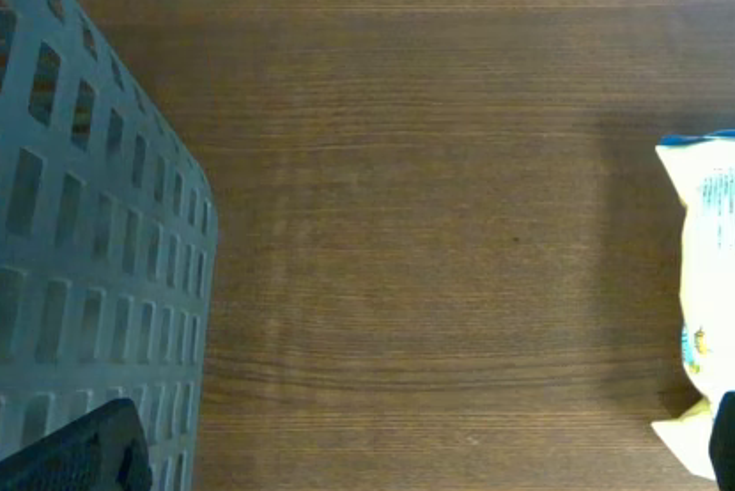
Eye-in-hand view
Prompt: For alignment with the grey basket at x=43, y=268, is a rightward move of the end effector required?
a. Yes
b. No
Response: b

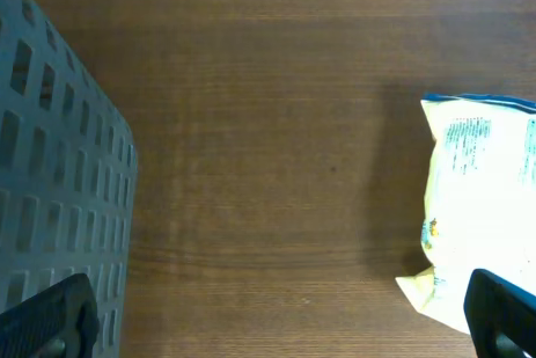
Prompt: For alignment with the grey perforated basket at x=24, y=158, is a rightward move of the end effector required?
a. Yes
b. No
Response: b

